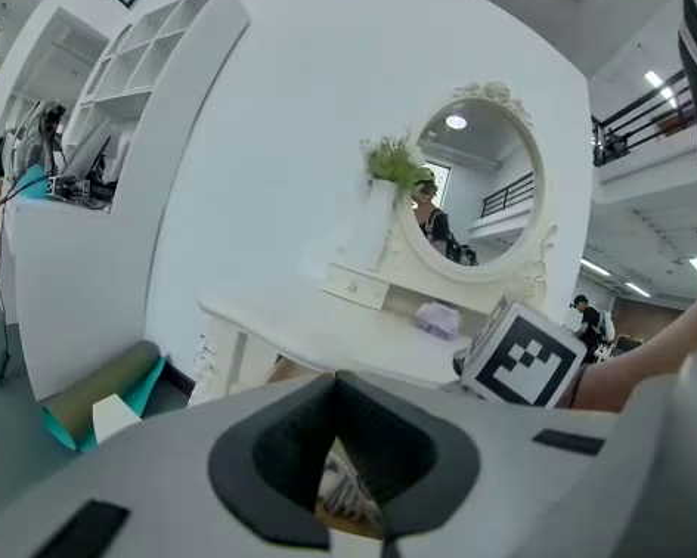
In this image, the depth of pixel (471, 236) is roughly 663 mm.
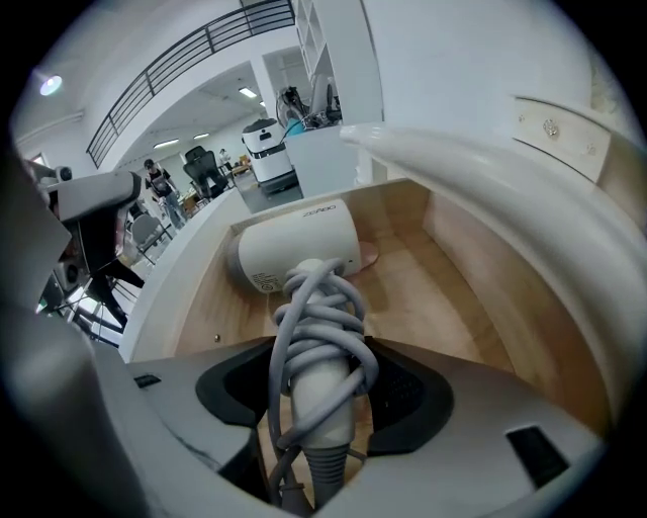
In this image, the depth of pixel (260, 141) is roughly 1588 mm.
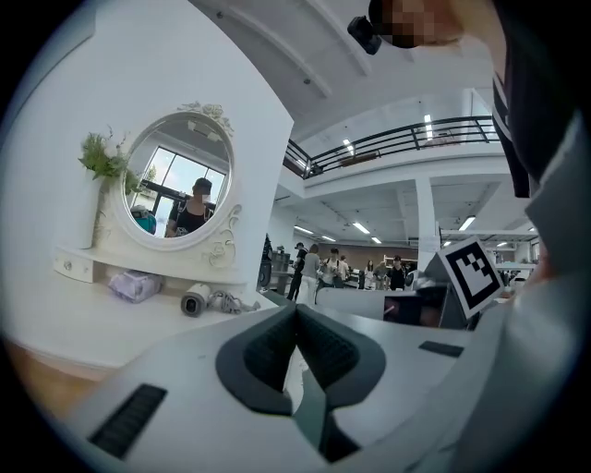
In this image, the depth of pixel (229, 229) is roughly 594 mm.
